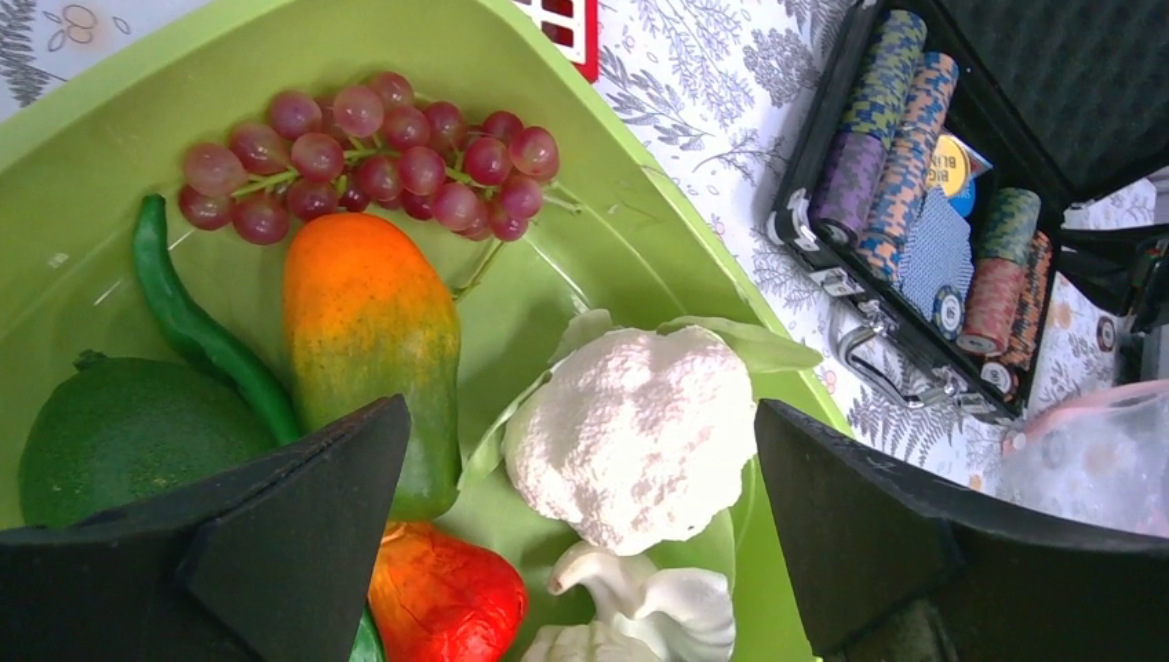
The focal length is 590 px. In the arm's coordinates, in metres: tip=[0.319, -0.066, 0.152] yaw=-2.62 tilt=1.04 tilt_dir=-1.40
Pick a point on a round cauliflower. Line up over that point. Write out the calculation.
Round cauliflower: at (630, 433)
Where the gripper would land: (458, 399)
Offset right in the image: about 0.059 m
Offset up in the image: about -0.013 m
Image right, in the arm's axes = (cos(yaw), sin(yaw)) = (cos(-2.62), sin(-2.62)) = (-0.867, -0.498)
Image up, in the arm's axes = (-sin(yaw), cos(yaw)) = (0.498, -0.867)
Move = offset right * image right + offset up * image up = 0.059 * (-0.867, -0.498) + (-0.013) * (0.498, -0.867) = (-0.058, -0.018) m
Target = tip + move = (0.319, -0.066) + (-0.058, -0.018) = (0.261, -0.084) m
Distance to move = sqrt((-0.058)^2 + (-0.018)^2) = 0.061 m
Lined up before the move (within 0.02 m)? 0.061 >= 0.02, so no
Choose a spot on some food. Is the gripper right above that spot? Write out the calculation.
Food: at (371, 316)
Where the gripper would land: (458, 399)
Offset right in the image: about -0.035 m
Offset up in the image: about 0.029 m
Image right, in the arm's axes = (cos(yaw), sin(yaw)) = (cos(-2.62), sin(-2.62)) = (-0.867, -0.498)
Image up, in the arm's axes = (-sin(yaw), cos(yaw)) = (0.498, -0.867)
Move = offset right * image right + offset up * image up = -0.035 * (-0.867, -0.498) + 0.029 * (0.498, -0.867) = (0.045, -0.008) m
Target = tip + move = (0.319, -0.066) + (0.045, -0.008) = (0.364, -0.074) m
Distance to move = sqrt(0.045^2 + (-0.008)^2) = 0.046 m
Lined up (within 0.02 m)? 0.046 >= 0.02, so no
